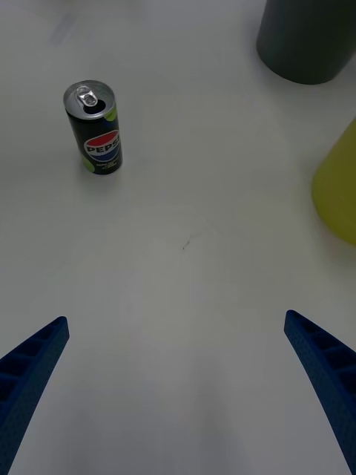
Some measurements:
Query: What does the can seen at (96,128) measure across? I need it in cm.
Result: 5.0 cm
